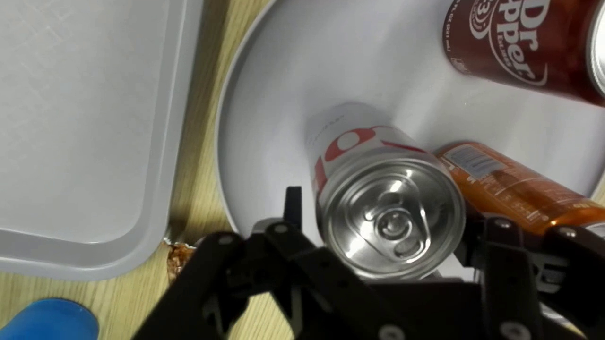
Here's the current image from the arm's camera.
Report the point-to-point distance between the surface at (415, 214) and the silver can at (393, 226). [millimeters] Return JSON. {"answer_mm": 10}
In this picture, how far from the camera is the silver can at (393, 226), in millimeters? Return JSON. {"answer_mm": 142}
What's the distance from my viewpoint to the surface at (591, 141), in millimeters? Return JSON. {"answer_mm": 238}
